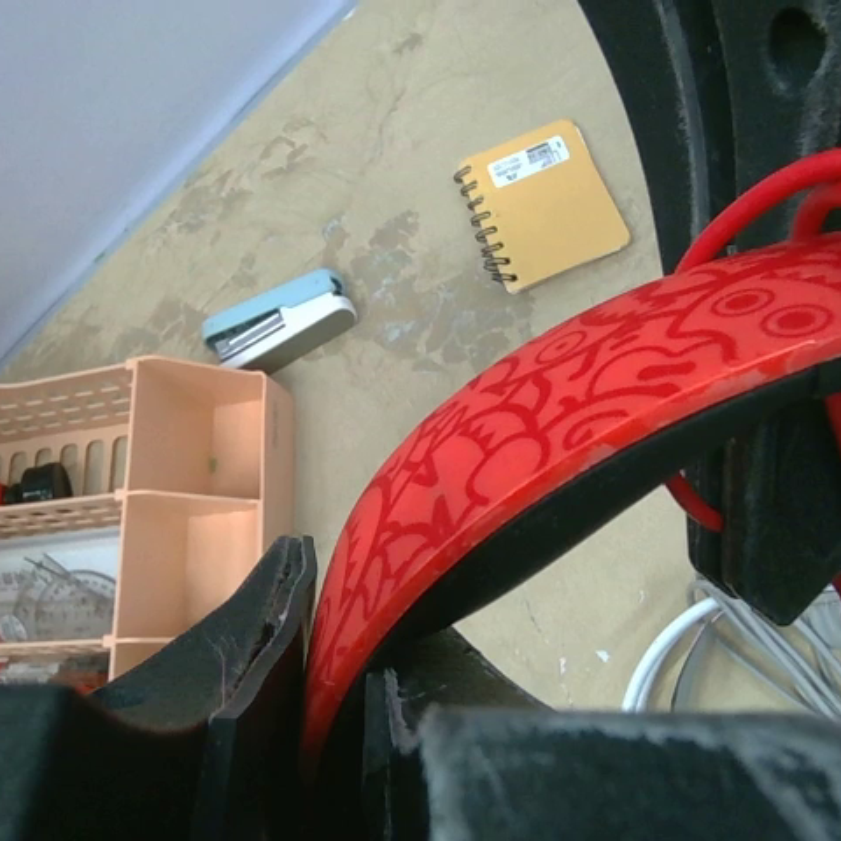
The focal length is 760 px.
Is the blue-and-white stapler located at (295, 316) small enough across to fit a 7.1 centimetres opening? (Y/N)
Y

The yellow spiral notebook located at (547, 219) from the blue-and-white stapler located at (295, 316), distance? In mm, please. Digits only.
173

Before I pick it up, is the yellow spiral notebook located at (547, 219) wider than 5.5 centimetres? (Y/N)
Y

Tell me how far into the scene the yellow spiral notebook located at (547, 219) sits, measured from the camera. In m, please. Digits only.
0.474

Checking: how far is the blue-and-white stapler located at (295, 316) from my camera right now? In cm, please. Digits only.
49.6

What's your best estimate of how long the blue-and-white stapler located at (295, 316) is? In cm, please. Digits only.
9.5

